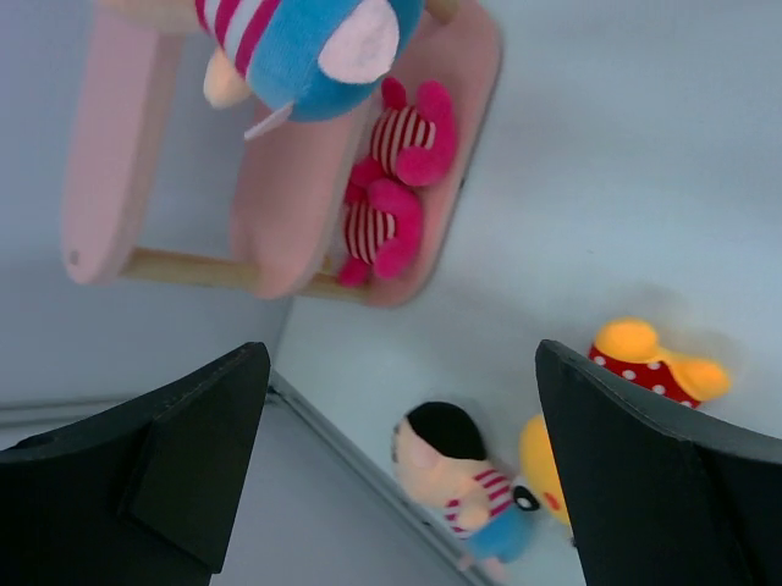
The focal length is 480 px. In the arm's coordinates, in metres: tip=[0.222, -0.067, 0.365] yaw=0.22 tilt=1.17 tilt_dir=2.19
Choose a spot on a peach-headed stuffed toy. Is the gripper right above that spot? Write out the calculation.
Peach-headed stuffed toy: pixel (446, 473)
Spot straight below the gripper: (673, 359)
Offset right in the picture ≈ -0.190 m
Offset up in the picture ≈ -0.105 m
Picture right, in the arm's axes = (cos(yaw), sin(yaw)) = (cos(0.22), sin(0.22)) = (0.976, 0.218)
Picture up, in the arm's axes = (-sin(yaw), cos(yaw)) = (-0.218, 0.976)
Move = offset right × picture right + offset up × picture up = -0.190 × (0.976, 0.218) + (-0.105) × (-0.218, 0.976) = (-0.163, -0.144) m
New position = tip + move = (0.222, -0.067) + (-0.163, -0.144) = (0.059, -0.211) m
Length of the move = √((-0.163)² + (-0.144)²) = 0.217 m
Lined up (within 0.02 m)? 0.217 ≥ 0.02, so no
